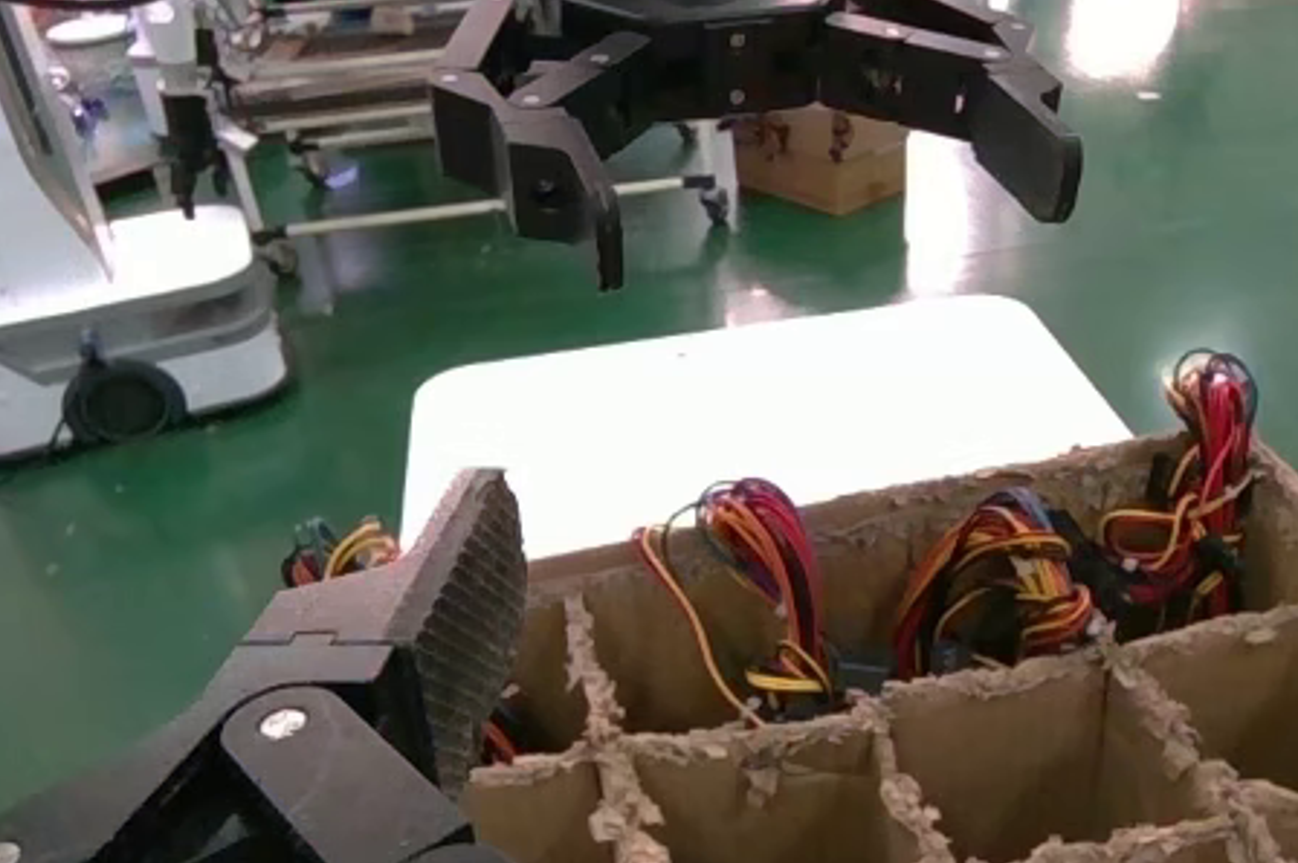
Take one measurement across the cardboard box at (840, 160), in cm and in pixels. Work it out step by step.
Real span ≈ 47.8 cm
Endpoints: (737, 160), (905, 160)
Span in the image = 905 − 737 = 168 px
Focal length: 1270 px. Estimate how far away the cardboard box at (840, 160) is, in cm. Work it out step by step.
Distance = focal length × real span / span in the image = 1270 × 47.8 / 168 = 361.3 cm
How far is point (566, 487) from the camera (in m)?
1.011
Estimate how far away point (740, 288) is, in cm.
296.0
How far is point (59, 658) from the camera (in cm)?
191.4
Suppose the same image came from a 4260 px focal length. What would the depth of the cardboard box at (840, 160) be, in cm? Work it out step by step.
Distance = focal length × real span / span in the image = 4260 × 47.8 / 168 = 1212.1 cm
